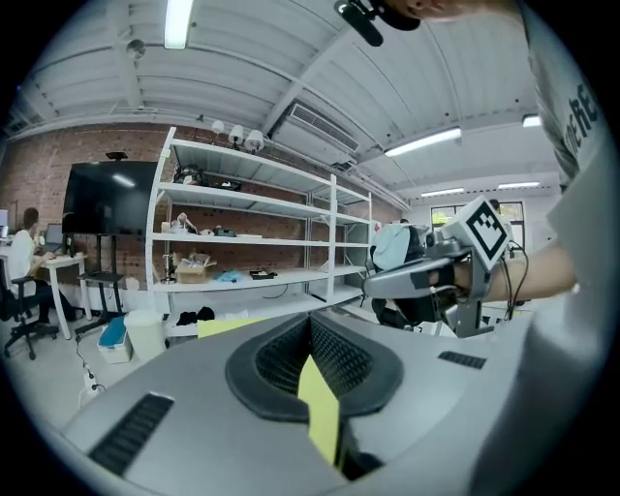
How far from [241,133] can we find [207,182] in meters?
0.644

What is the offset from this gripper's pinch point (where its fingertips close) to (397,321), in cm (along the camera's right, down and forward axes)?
(69.4, 55.3, 83.4)

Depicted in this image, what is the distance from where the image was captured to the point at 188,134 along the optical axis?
1.321 m

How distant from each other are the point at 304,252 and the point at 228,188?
1506 millimetres

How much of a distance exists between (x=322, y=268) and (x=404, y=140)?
253.4cm

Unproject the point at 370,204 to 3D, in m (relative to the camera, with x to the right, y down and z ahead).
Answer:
(1.151, -0.696, 2.475)

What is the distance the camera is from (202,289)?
105.3 cm

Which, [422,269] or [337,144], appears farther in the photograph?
[337,144]

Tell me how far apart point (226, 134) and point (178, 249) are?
5.514ft

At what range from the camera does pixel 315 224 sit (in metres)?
2.513

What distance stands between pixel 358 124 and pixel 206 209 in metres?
2.352

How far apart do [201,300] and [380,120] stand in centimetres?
344.8

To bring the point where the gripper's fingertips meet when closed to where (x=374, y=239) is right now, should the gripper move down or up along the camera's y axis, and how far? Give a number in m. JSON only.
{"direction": "up", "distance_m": 0.082}

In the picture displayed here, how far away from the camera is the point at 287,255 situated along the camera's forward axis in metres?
2.236

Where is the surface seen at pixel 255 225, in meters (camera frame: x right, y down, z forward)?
(-0.714, -0.248, 1.940)

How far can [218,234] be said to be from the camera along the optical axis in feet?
3.751

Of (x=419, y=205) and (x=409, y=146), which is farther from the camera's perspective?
(x=419, y=205)

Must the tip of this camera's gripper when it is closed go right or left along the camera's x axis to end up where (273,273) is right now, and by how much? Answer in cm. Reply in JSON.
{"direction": "left", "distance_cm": 37.5}

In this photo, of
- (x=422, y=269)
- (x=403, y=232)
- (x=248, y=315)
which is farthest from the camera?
(x=248, y=315)

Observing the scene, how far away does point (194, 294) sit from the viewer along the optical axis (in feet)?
4.706

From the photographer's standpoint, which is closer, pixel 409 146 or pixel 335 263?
pixel 409 146

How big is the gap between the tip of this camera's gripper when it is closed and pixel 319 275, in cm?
175.8

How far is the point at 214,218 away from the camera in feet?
5.331

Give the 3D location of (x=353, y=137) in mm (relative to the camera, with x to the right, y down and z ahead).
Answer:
(800, -1846, 2142)

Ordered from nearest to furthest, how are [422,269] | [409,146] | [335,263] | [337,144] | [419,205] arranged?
[422,269], [409,146], [337,144], [335,263], [419,205]

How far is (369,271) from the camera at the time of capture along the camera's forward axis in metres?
2.143

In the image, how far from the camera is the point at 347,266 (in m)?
2.563
